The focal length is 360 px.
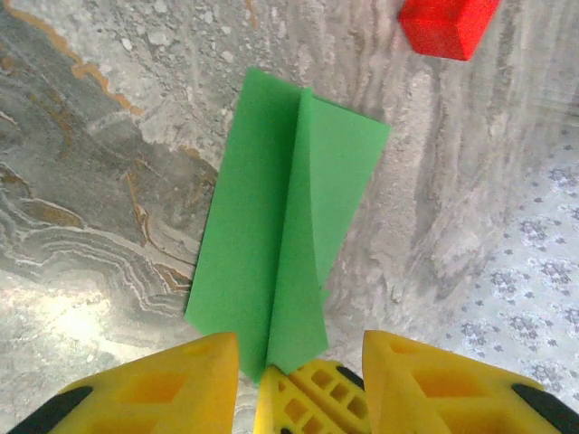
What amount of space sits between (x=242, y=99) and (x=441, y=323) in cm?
55.3

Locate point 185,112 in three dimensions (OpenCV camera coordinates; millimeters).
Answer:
(-34, -33, 110)

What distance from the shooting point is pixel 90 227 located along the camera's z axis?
104 millimetres

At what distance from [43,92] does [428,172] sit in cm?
24.3

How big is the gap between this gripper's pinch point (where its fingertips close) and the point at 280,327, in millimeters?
92

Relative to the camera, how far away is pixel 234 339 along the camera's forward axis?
0.087 metres

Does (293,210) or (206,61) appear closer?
(206,61)

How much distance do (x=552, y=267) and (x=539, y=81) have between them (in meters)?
0.392

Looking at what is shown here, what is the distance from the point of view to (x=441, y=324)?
0.569m

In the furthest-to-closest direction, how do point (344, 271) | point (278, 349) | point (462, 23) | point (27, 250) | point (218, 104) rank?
point (344, 271) → point (278, 349) → point (462, 23) → point (218, 104) → point (27, 250)

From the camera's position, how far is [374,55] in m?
0.164

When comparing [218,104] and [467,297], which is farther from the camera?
[467,297]

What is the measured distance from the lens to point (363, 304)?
285 mm

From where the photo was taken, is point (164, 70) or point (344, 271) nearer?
point (164, 70)

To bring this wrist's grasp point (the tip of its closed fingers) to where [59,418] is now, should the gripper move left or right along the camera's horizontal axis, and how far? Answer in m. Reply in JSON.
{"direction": "left", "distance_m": 0.038}

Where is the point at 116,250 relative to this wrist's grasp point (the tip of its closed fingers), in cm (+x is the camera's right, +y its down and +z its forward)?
(-5.8, -2.5, 2.0)

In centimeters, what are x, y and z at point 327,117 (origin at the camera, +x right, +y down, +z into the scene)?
(1.5, -4.4, 15.8)

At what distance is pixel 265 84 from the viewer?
12.7cm

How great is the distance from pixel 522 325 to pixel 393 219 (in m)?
0.539

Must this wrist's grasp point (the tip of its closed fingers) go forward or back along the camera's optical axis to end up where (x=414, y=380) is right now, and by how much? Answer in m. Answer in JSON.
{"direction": "back", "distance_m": 0.028}

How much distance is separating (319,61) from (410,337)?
0.401 meters

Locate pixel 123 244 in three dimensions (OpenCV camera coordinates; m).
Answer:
(-0.055, 0.009, 0.114)

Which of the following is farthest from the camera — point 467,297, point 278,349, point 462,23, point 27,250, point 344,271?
point 467,297

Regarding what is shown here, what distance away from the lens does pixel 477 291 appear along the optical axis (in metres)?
0.684

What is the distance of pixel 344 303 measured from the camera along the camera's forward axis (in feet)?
0.845

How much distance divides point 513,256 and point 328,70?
66.8 centimetres

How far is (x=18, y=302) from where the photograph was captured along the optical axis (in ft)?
0.323
